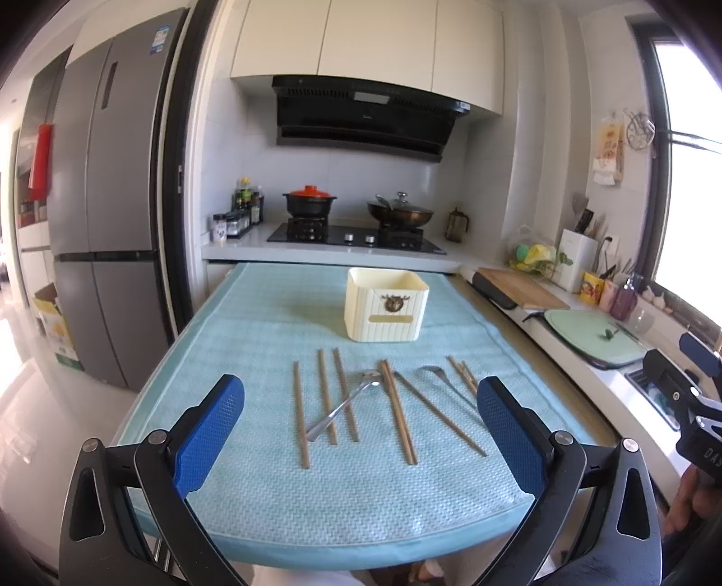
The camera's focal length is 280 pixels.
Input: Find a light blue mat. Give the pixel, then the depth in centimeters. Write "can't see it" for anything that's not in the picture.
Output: x=252, y=343, 53.7 cm
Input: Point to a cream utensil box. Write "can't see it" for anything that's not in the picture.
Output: x=386, y=311
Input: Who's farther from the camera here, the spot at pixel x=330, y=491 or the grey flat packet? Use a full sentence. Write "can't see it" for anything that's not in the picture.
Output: can't see it
